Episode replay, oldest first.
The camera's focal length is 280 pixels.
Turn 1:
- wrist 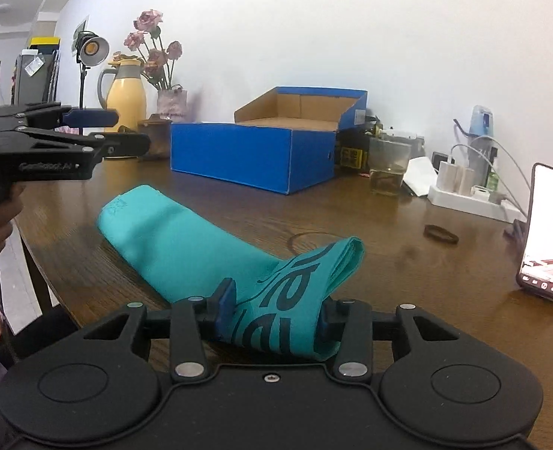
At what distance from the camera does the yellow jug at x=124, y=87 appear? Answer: 654 millimetres
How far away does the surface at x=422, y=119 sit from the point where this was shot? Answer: 648 millimetres
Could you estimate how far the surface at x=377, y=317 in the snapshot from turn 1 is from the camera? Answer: 88 millimetres
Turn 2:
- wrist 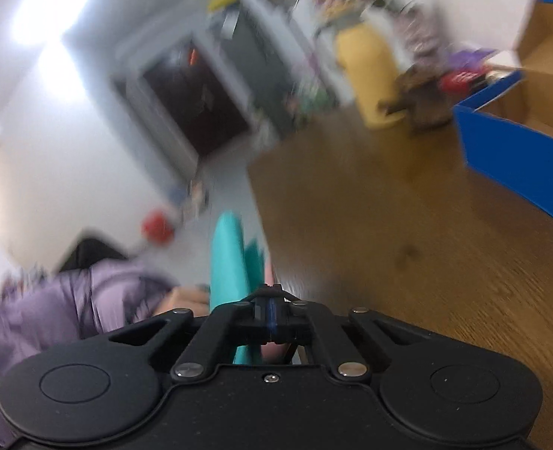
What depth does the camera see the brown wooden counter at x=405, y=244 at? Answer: 342 millimetres
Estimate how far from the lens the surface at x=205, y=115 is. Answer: 3736 millimetres
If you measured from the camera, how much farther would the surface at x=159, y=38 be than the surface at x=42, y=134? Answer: 1148 millimetres
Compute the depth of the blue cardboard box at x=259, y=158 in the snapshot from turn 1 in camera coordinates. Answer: 444 millimetres
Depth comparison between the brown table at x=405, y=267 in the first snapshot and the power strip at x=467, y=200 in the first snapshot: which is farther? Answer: the power strip
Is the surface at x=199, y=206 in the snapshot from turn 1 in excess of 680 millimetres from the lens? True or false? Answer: false
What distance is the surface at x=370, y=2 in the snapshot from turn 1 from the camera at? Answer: 601 millimetres
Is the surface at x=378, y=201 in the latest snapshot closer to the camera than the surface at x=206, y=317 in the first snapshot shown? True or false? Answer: false
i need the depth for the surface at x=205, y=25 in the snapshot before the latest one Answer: 919 millimetres
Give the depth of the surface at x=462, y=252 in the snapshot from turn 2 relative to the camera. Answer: 280 millimetres
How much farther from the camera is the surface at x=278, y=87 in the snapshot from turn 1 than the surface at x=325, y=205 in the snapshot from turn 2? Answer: 311 millimetres
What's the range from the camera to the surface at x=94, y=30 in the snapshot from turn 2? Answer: 2141 millimetres
